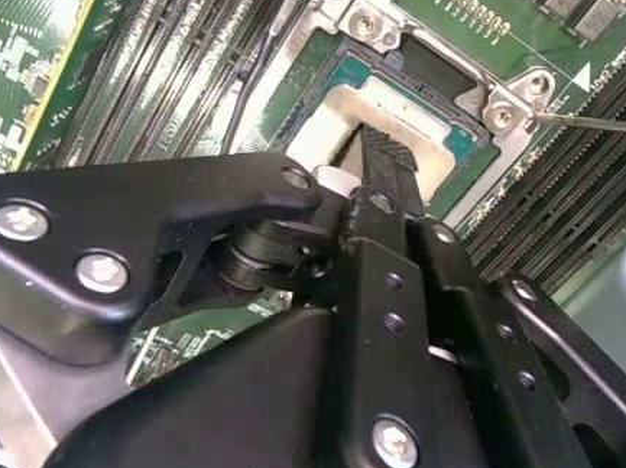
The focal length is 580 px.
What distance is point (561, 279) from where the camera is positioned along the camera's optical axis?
0.634 ft

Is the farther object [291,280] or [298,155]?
[298,155]

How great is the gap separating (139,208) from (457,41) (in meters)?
0.105

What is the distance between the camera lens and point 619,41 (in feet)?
0.495

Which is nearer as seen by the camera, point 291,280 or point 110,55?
point 291,280

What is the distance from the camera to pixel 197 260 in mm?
104

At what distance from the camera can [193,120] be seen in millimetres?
165

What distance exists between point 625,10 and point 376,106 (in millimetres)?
72

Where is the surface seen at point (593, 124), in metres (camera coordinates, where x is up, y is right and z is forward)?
(0.028, 0.072, 0.141)

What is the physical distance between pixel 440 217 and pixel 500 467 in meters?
0.111

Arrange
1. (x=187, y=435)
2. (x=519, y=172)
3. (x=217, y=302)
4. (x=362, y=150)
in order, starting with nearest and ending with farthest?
(x=187, y=435) < (x=217, y=302) < (x=362, y=150) < (x=519, y=172)

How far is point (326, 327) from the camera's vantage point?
88 mm

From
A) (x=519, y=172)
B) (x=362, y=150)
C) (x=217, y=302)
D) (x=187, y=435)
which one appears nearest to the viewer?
(x=187, y=435)

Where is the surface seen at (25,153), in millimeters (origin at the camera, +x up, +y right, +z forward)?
(19, -69, 139)

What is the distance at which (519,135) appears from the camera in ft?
0.540

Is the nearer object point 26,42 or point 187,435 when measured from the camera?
point 187,435

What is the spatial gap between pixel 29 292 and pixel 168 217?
2.5 cm

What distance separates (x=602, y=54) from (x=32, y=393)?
15.7cm

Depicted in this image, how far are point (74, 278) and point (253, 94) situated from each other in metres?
0.102

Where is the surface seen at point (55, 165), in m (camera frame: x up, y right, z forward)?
(0.020, -0.076, 0.171)

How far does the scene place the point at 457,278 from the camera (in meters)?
0.118

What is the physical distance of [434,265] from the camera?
0.387 feet

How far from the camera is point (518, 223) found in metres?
0.181
